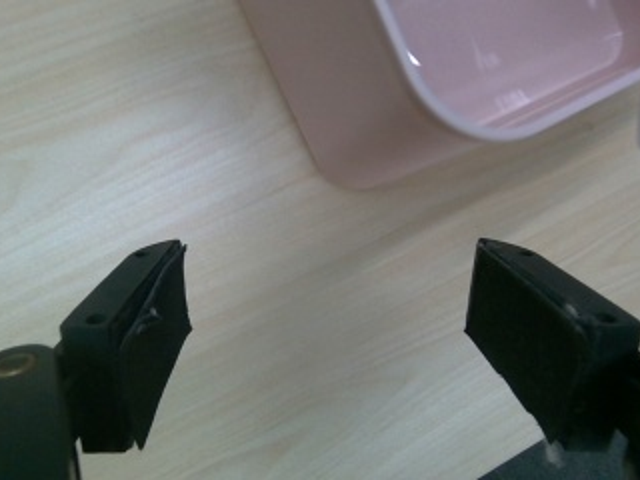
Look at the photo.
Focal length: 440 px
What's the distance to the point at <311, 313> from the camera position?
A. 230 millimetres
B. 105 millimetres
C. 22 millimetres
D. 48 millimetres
A
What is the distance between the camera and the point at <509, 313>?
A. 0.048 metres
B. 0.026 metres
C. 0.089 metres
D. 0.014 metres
C
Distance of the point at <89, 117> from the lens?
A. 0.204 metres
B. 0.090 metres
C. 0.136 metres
A
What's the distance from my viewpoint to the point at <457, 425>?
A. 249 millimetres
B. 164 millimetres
A
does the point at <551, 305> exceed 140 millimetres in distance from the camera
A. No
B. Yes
A
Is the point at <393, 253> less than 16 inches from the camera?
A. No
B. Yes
B
